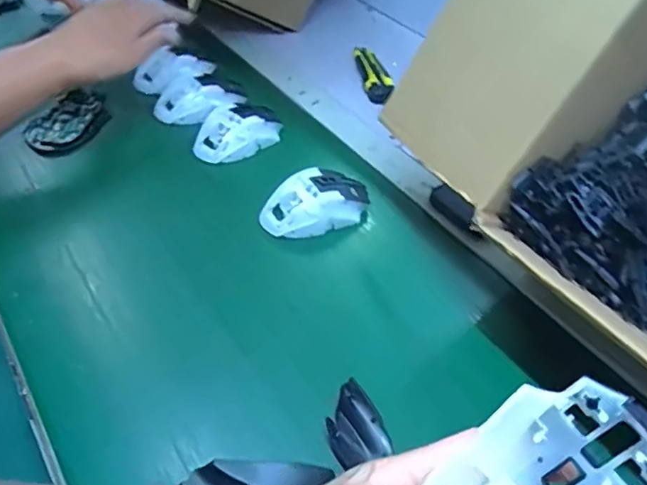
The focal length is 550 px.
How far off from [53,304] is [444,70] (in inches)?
16.12

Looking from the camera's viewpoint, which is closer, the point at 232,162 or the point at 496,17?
the point at 496,17

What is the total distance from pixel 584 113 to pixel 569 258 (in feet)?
0.361

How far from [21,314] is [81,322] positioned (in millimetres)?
53

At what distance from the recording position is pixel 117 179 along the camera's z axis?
632mm

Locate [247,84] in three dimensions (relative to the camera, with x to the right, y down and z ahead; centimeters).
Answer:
(-10.0, -20.5, 73.1)

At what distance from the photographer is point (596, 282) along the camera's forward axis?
384 mm

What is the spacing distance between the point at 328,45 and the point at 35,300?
2.146ft

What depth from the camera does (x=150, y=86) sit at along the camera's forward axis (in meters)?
0.733

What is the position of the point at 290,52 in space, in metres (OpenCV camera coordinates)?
(-0.052, -0.300, 0.882)

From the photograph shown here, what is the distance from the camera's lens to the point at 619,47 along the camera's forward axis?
0.376 metres

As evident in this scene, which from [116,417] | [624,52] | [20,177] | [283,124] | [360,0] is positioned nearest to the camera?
[624,52]

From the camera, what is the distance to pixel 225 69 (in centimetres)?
75.2

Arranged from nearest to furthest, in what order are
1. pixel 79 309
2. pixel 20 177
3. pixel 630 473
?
pixel 630 473 < pixel 79 309 < pixel 20 177

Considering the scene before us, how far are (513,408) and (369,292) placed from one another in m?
0.436

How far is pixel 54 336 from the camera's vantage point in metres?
0.498

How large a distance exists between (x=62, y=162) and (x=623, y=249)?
22.38 inches

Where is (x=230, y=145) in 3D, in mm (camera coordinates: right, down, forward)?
(-105, -108, 628)

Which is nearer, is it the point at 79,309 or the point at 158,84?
the point at 79,309

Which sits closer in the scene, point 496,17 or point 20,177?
point 496,17

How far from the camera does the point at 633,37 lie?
1.247 ft

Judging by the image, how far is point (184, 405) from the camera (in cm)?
65.9

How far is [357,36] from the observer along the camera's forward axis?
37.59 inches
